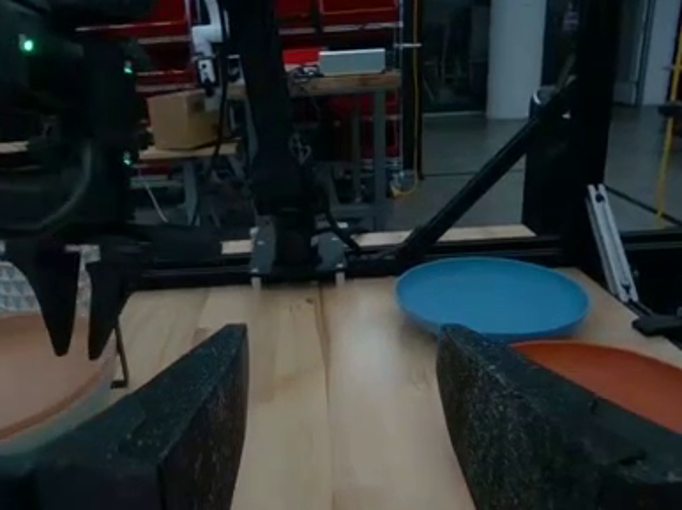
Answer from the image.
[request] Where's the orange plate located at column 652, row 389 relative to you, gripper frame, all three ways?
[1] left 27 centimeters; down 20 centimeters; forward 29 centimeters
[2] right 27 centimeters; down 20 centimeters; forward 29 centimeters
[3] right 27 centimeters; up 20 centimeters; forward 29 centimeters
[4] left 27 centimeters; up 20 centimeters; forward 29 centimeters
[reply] 2
